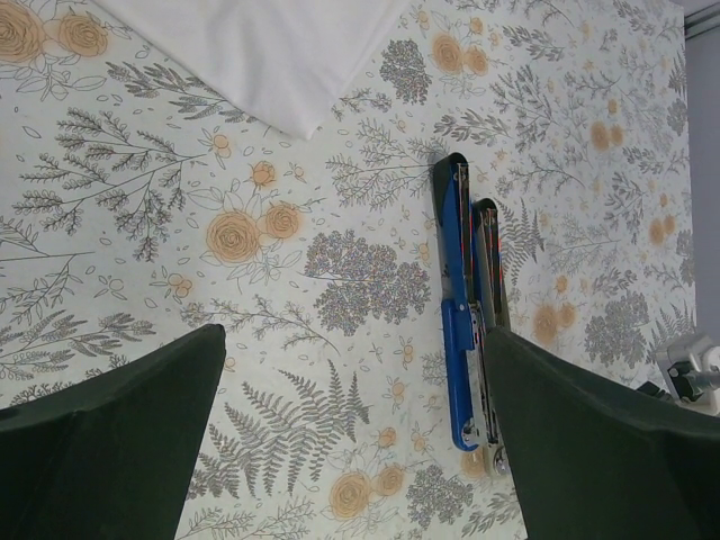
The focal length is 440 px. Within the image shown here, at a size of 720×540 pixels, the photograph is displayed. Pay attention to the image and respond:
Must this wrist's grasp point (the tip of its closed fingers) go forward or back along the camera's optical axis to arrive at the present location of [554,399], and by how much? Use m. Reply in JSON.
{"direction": "back", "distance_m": 0.054}

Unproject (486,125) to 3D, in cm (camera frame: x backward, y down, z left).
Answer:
(-46.4, -16.0, -13.2)

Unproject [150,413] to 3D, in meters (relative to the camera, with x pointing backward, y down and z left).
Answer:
(-0.098, 0.031, 0.048)

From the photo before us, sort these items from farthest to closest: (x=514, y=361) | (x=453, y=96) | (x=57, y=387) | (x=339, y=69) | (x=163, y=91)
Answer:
(x=453, y=96)
(x=339, y=69)
(x=163, y=91)
(x=57, y=387)
(x=514, y=361)

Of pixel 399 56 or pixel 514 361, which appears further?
pixel 399 56

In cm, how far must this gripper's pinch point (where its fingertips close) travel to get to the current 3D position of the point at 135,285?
20.8

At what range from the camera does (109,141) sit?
0.288m

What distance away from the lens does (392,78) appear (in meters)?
0.404

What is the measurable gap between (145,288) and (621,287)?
22.69 inches

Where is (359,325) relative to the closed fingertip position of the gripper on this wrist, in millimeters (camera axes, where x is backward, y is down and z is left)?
(-231, 24, -1)

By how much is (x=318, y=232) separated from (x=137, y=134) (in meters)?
0.148

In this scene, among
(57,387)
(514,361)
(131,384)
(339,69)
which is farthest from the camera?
(339,69)

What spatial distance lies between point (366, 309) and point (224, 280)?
0.124 metres

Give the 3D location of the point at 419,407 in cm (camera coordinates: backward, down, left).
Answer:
(-41.1, 12.4, -5.3)

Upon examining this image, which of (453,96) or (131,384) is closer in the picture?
(131,384)

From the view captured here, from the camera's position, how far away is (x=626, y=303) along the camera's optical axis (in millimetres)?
591

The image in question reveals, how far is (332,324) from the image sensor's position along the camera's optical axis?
1.207 ft

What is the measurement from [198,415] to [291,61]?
288 millimetres

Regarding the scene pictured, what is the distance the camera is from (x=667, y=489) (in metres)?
0.061

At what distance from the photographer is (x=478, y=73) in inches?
18.10

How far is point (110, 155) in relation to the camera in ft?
0.945

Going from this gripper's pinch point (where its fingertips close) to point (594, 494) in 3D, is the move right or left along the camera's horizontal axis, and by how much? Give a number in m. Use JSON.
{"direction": "right", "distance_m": 0.046}

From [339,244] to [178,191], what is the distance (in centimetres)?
13.2

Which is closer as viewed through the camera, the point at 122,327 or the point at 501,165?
the point at 122,327

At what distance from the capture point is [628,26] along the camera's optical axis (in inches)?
24.03

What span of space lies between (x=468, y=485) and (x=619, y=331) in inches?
12.12

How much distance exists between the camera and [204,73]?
31.4 cm
